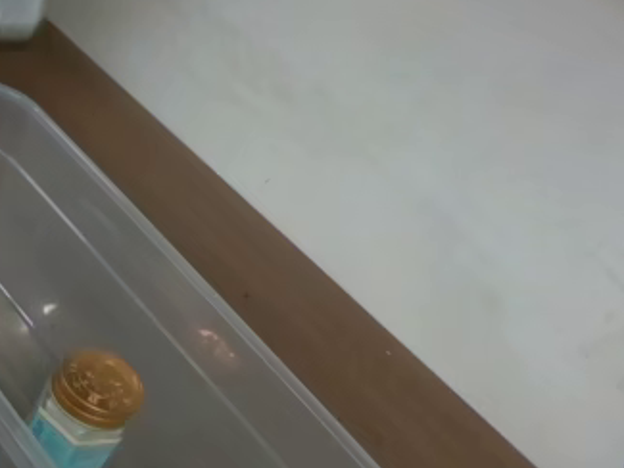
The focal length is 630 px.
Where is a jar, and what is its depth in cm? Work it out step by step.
Pixel: (93, 392)
Endpoints: (44, 386), (121, 437)
Span in pixels = √((121 − 44)² + (437 − 386)²) = 92 px
True span ≈ 4.1 cm
Distance = focal length × true span ÷ span in pixels = 630 × 4.1 ÷ 92 = 28.1 cm
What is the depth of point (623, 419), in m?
0.570
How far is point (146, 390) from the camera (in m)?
0.323
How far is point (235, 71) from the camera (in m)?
0.701
